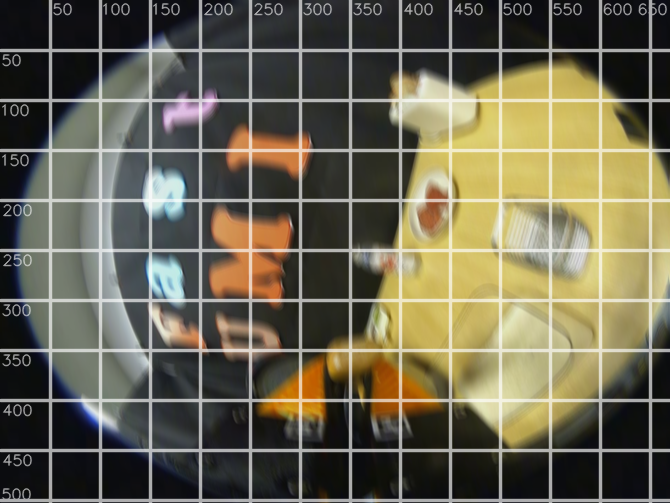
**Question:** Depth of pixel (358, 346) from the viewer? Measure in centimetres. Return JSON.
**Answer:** {"answer_cm": 11.1}

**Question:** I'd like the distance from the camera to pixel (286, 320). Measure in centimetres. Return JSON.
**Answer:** {"answer_cm": 88.8}

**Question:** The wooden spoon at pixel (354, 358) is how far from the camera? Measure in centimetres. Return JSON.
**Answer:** {"answer_cm": 10.4}

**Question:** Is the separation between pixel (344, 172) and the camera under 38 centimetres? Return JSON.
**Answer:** {"answer": false}

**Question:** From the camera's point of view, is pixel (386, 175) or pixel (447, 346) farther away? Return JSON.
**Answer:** {"answer": "pixel (386, 175)"}

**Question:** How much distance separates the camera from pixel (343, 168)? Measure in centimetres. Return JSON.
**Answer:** {"answer_cm": 70.6}

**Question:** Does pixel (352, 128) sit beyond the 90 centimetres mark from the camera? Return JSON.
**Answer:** {"answer": false}

